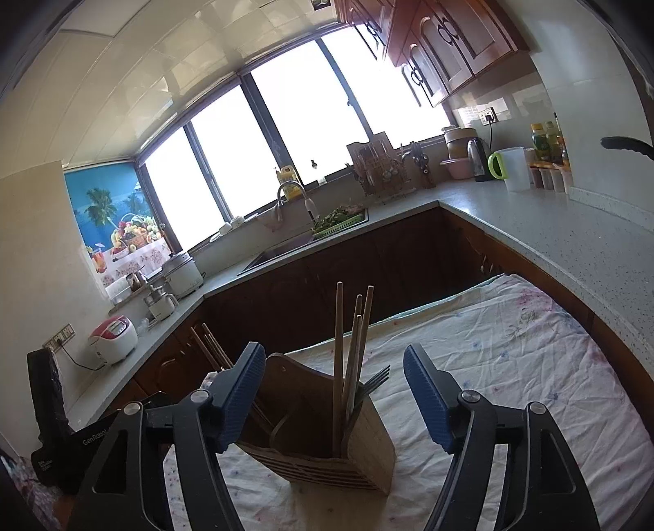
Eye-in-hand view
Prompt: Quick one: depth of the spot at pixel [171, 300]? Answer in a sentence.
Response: I'd estimate 137.4 centimetres.

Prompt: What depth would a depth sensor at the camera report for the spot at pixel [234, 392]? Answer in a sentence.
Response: It's about 8.3 centimetres away.

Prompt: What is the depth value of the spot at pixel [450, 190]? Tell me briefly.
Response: About 112.5 centimetres.

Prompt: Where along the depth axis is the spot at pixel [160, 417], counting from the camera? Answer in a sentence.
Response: That's 6.5 centimetres.

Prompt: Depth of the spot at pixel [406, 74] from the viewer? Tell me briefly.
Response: Approximately 114.0 centimetres.

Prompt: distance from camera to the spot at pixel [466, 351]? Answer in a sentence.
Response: I'd say 34.2 centimetres.

